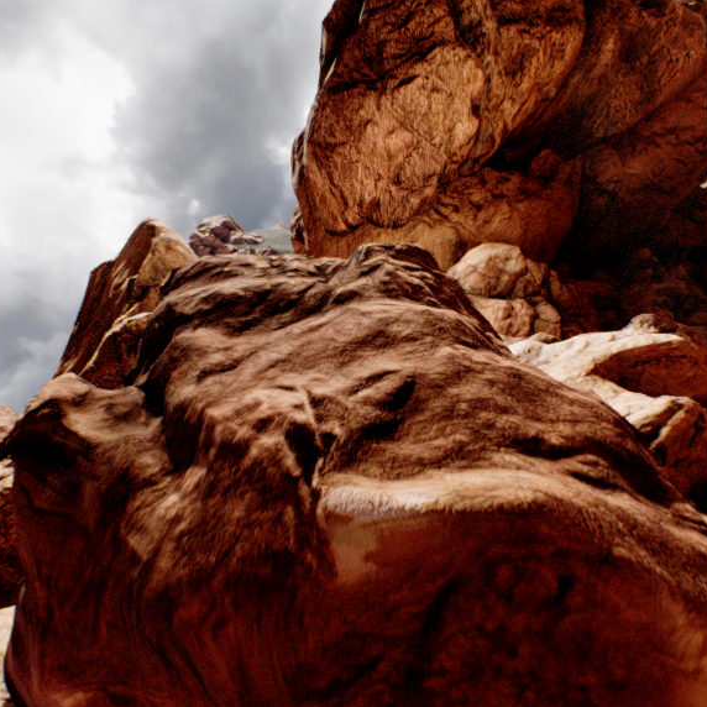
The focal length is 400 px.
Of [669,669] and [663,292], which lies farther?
[663,292]

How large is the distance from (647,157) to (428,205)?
17740 millimetres

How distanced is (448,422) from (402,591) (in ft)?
8.59

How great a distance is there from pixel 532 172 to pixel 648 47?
395 inches

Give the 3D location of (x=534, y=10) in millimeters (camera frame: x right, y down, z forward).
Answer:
(11098, -20994, 23986)

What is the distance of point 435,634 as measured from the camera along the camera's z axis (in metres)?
4.62

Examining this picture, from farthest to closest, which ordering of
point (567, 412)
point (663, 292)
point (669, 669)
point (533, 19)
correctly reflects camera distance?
1. point (663, 292)
2. point (533, 19)
3. point (567, 412)
4. point (669, 669)

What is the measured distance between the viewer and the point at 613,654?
4461mm

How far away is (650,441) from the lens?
9818 millimetres

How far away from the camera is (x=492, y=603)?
460 centimetres

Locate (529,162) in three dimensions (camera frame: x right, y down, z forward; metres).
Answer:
(14.98, -16.23, 33.27)

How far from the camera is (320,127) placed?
28947mm

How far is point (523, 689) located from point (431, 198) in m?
32.6

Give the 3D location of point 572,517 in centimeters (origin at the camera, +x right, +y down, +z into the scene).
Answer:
(269, 201, 477)

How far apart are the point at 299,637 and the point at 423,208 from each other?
31505 mm

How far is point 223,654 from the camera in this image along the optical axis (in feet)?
18.6

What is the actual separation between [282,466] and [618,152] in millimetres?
38621

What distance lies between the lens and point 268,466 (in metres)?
6.03

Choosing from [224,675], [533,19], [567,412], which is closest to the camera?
[224,675]

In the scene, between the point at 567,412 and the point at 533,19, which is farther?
the point at 533,19

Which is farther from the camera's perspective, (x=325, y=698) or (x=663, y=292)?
(x=663, y=292)

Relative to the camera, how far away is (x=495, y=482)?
5272 mm

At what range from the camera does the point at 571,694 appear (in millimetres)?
4656
